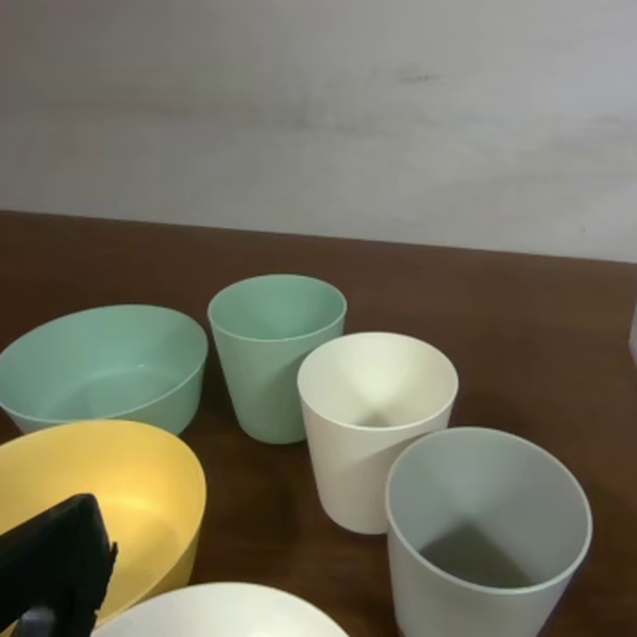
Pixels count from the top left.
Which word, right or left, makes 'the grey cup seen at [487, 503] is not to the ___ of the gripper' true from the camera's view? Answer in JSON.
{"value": "left"}
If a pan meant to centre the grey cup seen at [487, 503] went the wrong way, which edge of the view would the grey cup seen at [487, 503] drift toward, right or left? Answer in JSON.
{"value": "right"}
